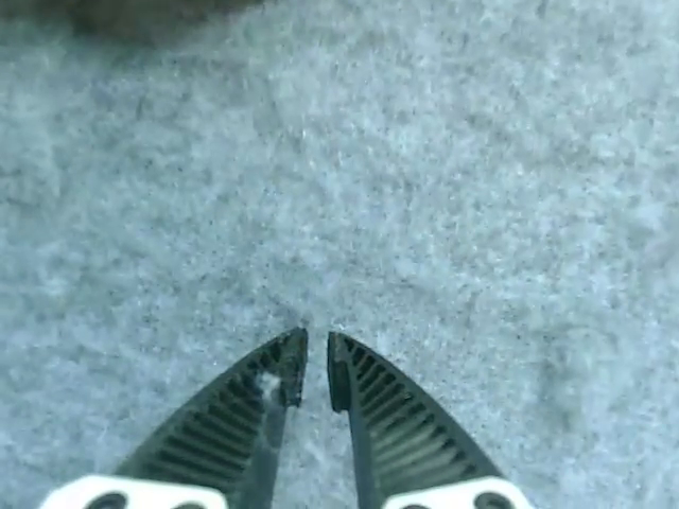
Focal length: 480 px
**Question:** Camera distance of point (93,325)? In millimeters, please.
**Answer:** Around 129 millimeters.

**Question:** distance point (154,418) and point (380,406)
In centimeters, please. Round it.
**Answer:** It comes to 7 centimeters.

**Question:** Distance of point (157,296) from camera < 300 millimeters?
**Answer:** Yes.

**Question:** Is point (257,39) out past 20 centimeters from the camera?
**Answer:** No.

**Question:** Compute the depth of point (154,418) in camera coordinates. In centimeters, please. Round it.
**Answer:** About 13 centimeters from the camera.

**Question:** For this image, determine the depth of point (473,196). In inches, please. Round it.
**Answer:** Roughly 6 inches from the viewpoint.

